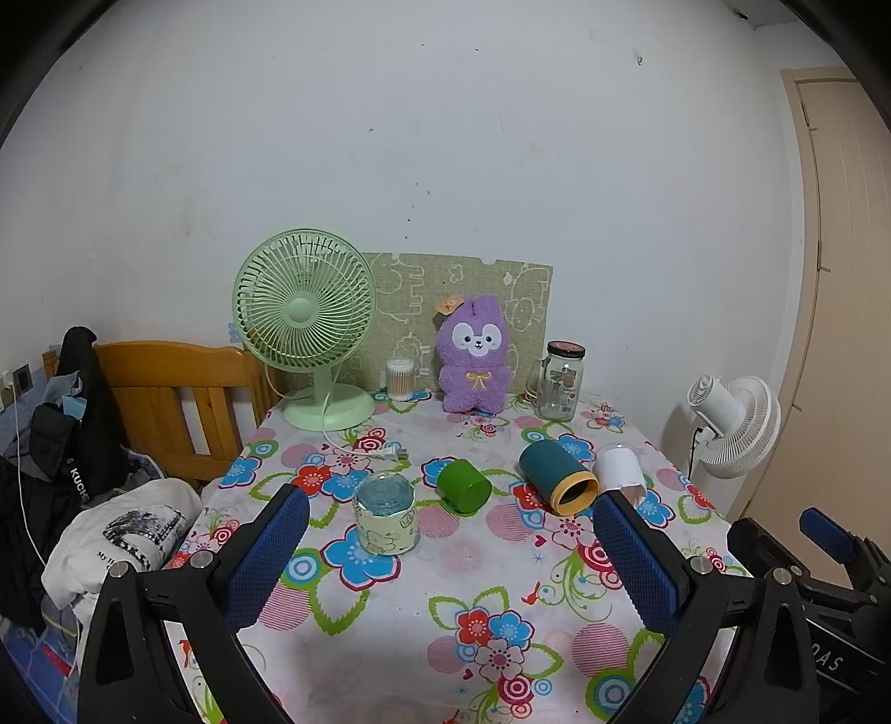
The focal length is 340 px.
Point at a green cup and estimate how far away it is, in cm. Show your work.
Location: (462, 483)
Edges: (444, 467), (482, 505)
Apparent size = sqrt((482 - 444)**2 + (505 - 467)**2) = 54 px
Physical size ~ 6.4 cm
Distance = focal length * physical size / apparent size = 340 * 6.4 / 54 = 40.3 cm
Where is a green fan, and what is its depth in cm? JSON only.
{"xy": [304, 290], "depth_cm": 42.1}
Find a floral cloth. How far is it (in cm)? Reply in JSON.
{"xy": [508, 617], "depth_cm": 25.5}
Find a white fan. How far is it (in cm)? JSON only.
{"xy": [740, 411], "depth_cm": 62.2}
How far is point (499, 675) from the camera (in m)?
0.199
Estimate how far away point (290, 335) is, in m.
0.436
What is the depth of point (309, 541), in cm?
32.4
